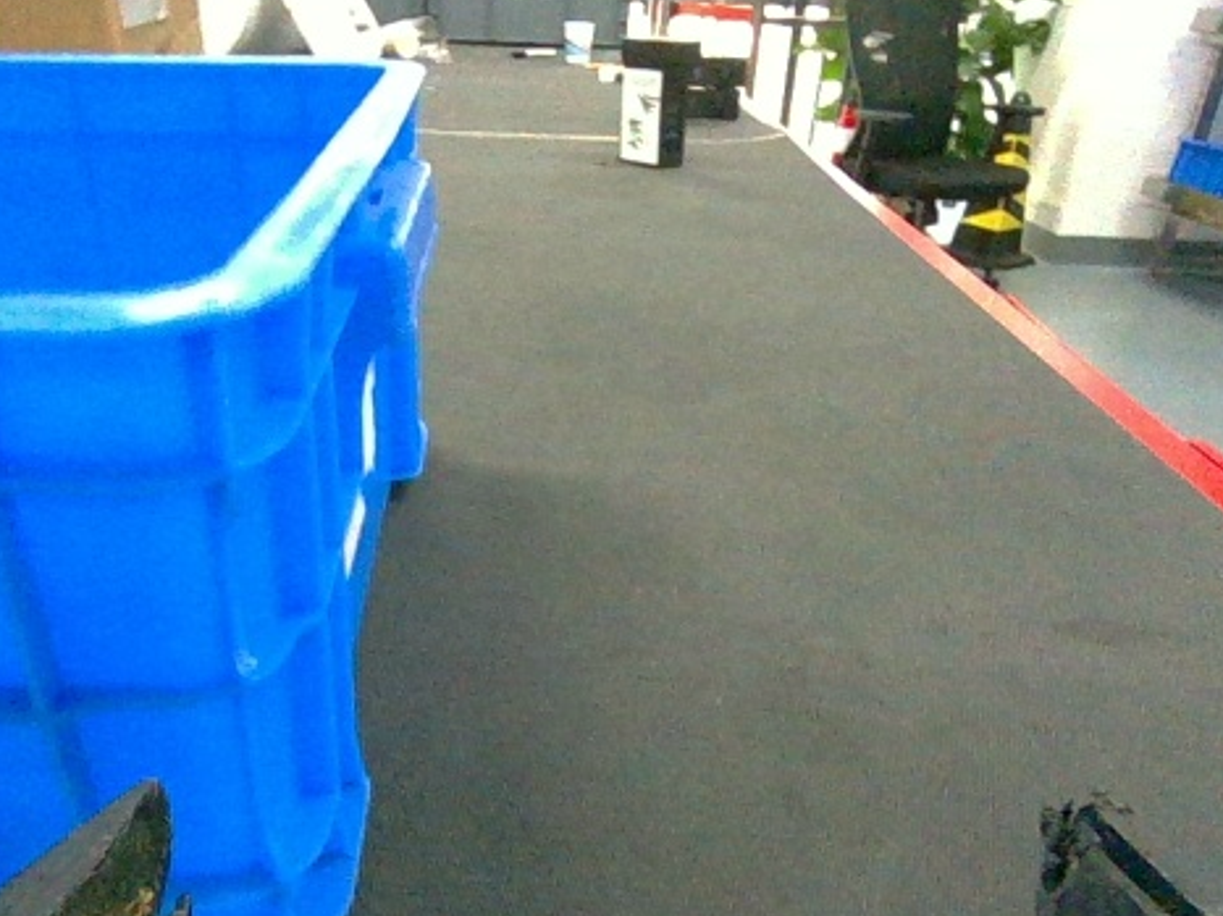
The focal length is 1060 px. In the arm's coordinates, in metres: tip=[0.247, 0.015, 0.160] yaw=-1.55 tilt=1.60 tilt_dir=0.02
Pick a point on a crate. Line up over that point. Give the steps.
Crate: pixel (38, 431)
Spot straight below the gripper: below the picture
Gap right in the picture: about -0.083 m
Gap up in the picture: about 0.073 m
Picture right, in the arm's axes = (cos(yaw), sin(yaw)) = (cos(-1.55), sin(-1.55)) = (0.021, -1.000)
Picture up, in the arm's axes = (-sin(yaw), cos(yaw)) = (1.000, 0.021)
Move = gap right * picture right + gap up * picture up = -0.083 * (0.021, -1.000) + 0.073 * (1.000, 0.021) = (0.071, 0.085) m
New position = tip + move = (0.247, 0.015) + (0.071, 0.085) = (0.318, 0.100) m
Length of the move = sqrt(0.071^2 + 0.085^2) = 0.111 m
Lined up before moving (within 0.02 m)? 0.111 >= 0.02, so no
